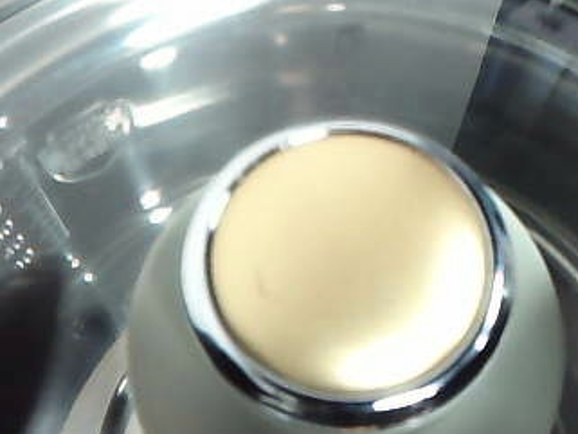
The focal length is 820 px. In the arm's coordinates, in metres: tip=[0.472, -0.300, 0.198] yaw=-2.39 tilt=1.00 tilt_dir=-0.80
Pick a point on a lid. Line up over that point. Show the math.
Lid: at (51, 137)
Going straight down, the gripper lands at: (329, 278)
Gap right in the picture ≈ -0.069 m
Gap up in the picture ≈ 0.058 m
Picture right, in the arm's axes = (cos(yaw), sin(yaw)) = (cos(-2.39), sin(-2.39)) = (-0.731, -0.683)
Picture up, in the arm's axes = (-sin(yaw), cos(yaw)) = (0.683, -0.731)
Move = gap right × picture right + gap up × picture up = -0.069 × (-0.731, -0.683) + 0.058 × (0.683, -0.731) = (0.090, 0.005) m
Goal = tip + move = (0.472, -0.300) + (0.090, 0.005) = (0.562, -0.295) m
Distance to move = √(0.090² + 0.005²) = 0.090 m
Already lined up (within 0.02 m)? 0.090 ≥ 0.02, so no
